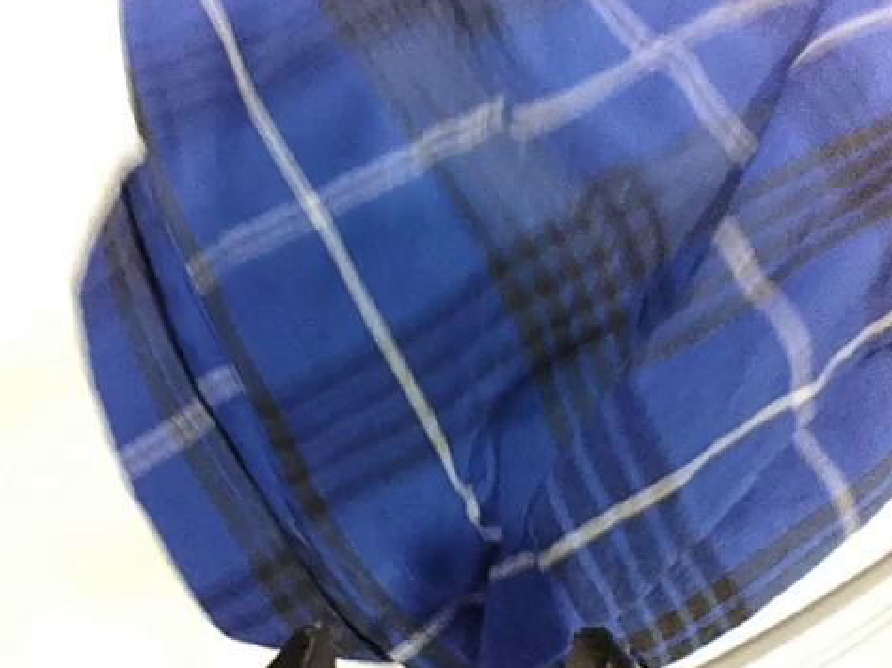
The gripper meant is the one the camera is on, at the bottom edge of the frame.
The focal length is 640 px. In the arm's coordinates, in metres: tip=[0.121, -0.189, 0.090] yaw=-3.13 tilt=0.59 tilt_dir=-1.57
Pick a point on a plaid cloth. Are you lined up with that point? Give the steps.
Plaid cloth: pixel (573, 239)
Where the gripper would land: (446, 564)
Offset right in the picture ≈ 0.035 m
Offset up in the picture ≈ 0.091 m
Picture right, in the arm's axes = (cos(yaw), sin(yaw)) = (cos(-3.13), sin(-3.13)) = (-1.000, -0.012)
Picture up, in the arm's axes = (-sin(yaw), cos(yaw)) = (0.012, -1.000)
Move = offset right * picture right + offset up * picture up = 0.035 * (-1.000, -0.012) + 0.091 * (0.012, -1.000) = (-0.034, -0.091) m
New position = tip + move = (0.121, -0.189) + (-0.034, -0.091) = (0.087, -0.280) m
Distance to move = sqrt((-0.034)^2 + (-0.091)^2) = 0.097 m
Lined up (within 0.02 m)? 0.097 >= 0.02, so no
